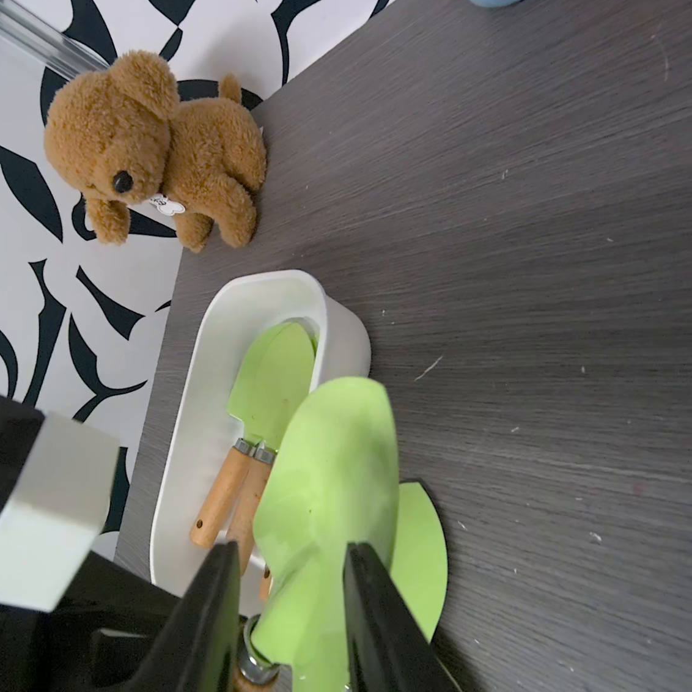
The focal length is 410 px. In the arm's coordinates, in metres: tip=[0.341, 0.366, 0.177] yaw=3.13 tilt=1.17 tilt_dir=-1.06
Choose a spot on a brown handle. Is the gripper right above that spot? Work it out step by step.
Brown handle: at (216, 507)
Going straight down, the gripper lands at: (565, 557)
Offset right in the image ≈ -0.241 m
Offset up in the image ≈ 0.031 m
Image right, in the arm's axes = (cos(yaw), sin(yaw)) = (cos(3.13), sin(3.13)) = (-1.000, 0.012)
Image up, in the arm's axes = (-sin(yaw), cos(yaw)) = (-0.012, -1.000)
Move = offset right × image right + offset up × image up = -0.241 × (-1.000, 0.012) + 0.031 × (-0.012, -1.000) = (0.241, -0.034) m
New position = tip + move = (0.341, 0.366) + (0.241, -0.034) = (0.582, 0.332) m
Length of the move = √(0.241² + (-0.034)²) = 0.243 m
Lined up (within 0.02 m)? 0.243 ≥ 0.02, so no
